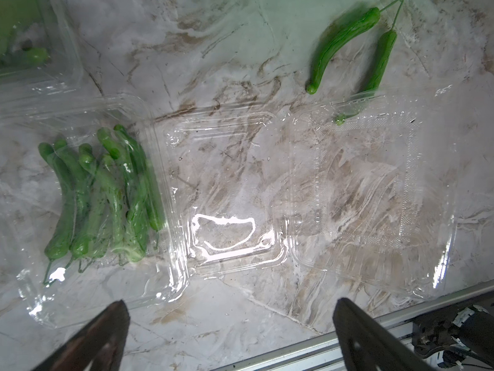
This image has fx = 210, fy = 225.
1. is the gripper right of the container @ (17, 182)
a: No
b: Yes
b
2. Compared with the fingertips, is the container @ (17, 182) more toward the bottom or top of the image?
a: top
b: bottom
a
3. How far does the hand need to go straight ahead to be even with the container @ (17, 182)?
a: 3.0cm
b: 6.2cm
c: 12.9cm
c
